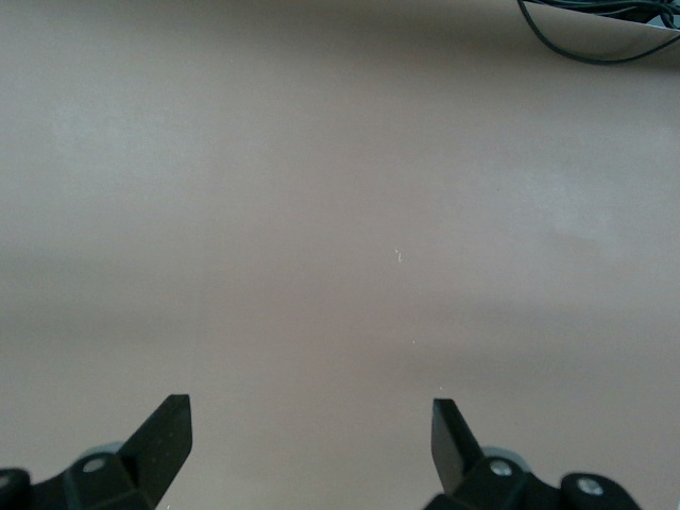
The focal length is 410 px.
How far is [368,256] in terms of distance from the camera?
1.844 ft

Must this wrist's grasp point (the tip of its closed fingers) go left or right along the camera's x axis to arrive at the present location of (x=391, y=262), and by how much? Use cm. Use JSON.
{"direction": "right", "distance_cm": 7.8}

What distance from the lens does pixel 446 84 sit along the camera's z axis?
54.5 cm

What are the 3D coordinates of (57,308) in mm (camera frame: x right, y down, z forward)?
(-381, 70, 545)

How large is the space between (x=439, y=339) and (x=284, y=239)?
0.844 ft

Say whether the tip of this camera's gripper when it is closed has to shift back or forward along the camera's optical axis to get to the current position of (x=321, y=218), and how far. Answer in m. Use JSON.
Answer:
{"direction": "forward", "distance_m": 0.390}

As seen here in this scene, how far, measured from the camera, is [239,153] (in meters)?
0.539

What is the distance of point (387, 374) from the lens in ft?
1.902

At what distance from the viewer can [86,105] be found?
0.523 metres

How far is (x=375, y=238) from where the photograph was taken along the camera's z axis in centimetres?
56.1

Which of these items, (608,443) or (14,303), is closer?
(14,303)

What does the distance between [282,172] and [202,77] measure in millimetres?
158

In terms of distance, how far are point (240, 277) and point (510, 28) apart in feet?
1.611

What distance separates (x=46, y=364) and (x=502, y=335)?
2.066ft

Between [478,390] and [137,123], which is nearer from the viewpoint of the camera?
[137,123]

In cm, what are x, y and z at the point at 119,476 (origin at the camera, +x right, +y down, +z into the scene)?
(-5.7, 5.6, 10.3)

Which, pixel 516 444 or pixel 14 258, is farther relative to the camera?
pixel 516 444

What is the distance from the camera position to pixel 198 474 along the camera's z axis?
578mm

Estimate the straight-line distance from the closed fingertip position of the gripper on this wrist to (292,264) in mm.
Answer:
401

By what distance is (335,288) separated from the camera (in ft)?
1.850

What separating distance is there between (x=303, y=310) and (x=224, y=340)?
115mm

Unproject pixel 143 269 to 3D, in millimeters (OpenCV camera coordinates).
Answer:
(-266, 17, 547)

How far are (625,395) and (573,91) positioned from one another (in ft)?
1.463

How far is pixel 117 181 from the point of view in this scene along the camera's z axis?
534 mm

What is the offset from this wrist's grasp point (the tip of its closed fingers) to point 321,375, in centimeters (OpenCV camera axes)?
(-1.9, 10.6, 41.1)
